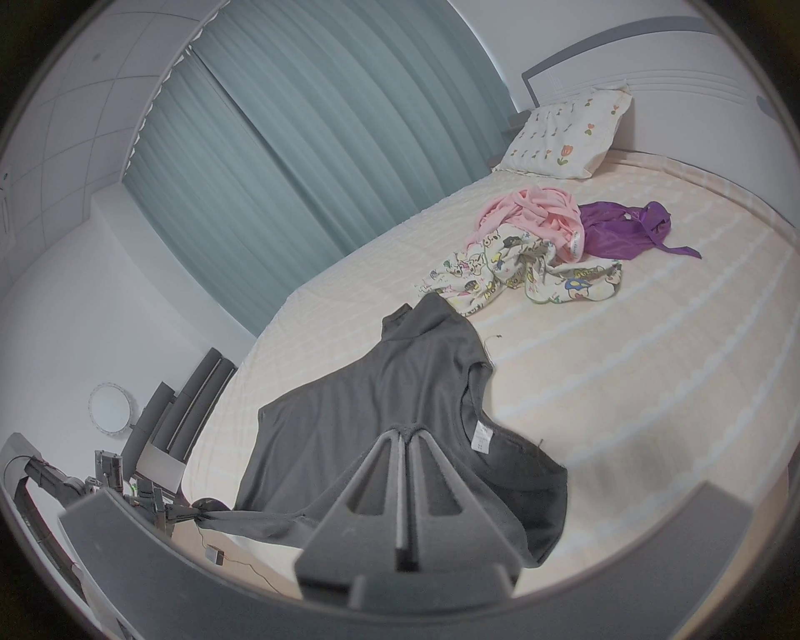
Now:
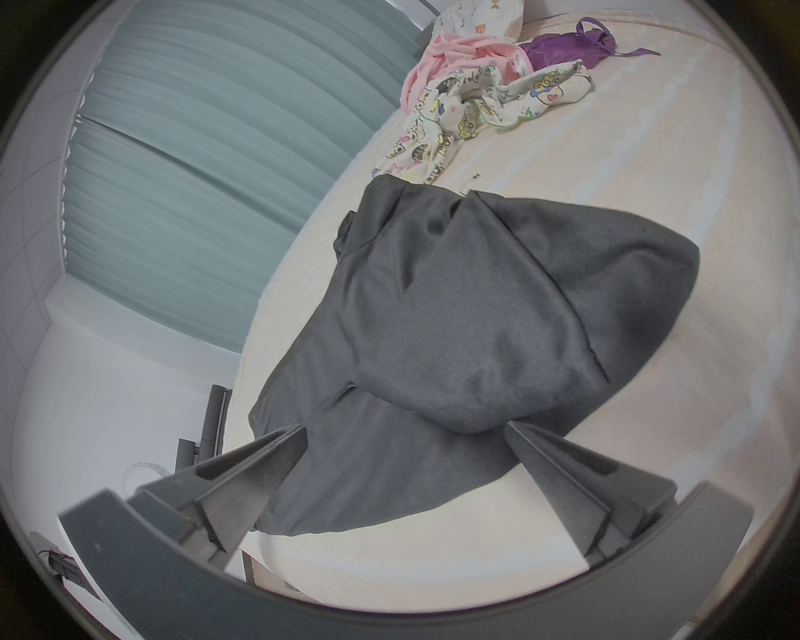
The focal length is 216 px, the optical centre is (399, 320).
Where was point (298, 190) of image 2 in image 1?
[359, 216]
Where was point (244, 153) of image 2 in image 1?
[326, 164]
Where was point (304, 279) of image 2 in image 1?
[344, 319]
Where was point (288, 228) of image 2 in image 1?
[338, 246]
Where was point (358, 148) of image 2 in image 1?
[424, 201]
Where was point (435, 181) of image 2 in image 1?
[472, 316]
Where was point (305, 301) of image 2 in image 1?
[342, 343]
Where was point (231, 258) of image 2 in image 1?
[278, 248]
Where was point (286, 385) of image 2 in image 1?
[309, 407]
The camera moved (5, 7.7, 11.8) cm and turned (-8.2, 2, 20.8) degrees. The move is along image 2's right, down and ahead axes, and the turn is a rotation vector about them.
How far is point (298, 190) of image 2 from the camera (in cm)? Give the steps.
Same point in image 1: (359, 216)
Lens distortion: too large to triangulate
Estimated depth ≈ 125.0 cm
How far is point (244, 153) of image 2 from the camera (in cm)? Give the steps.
Same point in image 1: (326, 164)
Lens distortion: too large to triangulate
Estimated depth ≈ 96.4 cm
